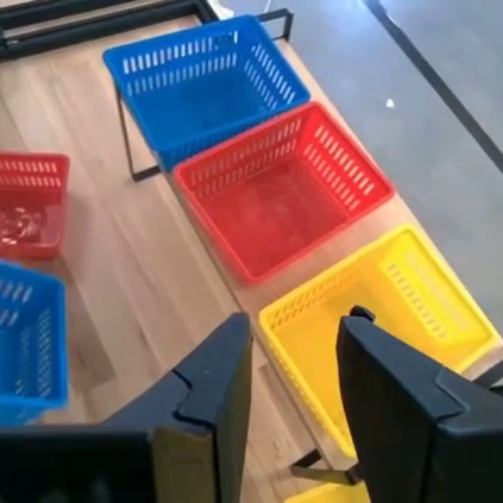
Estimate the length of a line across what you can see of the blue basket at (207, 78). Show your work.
Physical span ≈ 15.1 cm
Opposite edges: (132, 113), (273, 42)
Apparent span = √((273 − 132)² + (113 − 42)²) = 158 px
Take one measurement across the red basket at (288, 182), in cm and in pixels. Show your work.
Physical span ≈ 11.6 cm
Opposite edges: (248, 130), (321, 241)
Apparent span = √((321 − 248)² + (241 − 130)²) = 133 px
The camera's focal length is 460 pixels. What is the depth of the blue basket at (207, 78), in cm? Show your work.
Distance = focal length × physical span ÷ apparent span = 460 × 15.1 ÷ 158 = 44.0 cm
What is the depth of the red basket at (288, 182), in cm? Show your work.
Distance = focal length × physical span ÷ apparent span = 460 × 11.6 ÷ 133 = 40.1 cm
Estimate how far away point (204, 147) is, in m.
0.378
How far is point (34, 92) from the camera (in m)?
0.585
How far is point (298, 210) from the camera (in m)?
0.418
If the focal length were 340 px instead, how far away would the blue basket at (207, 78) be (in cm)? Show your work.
Distance = focal length × physical span ÷ apparent span = 340 × 15.1 ÷ 158 = 32.5 cm
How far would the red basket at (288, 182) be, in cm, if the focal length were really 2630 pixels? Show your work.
Distance = focal length × physical span ÷ apparent span = 2630 × 11.6 ÷ 133 = 229.4 cm
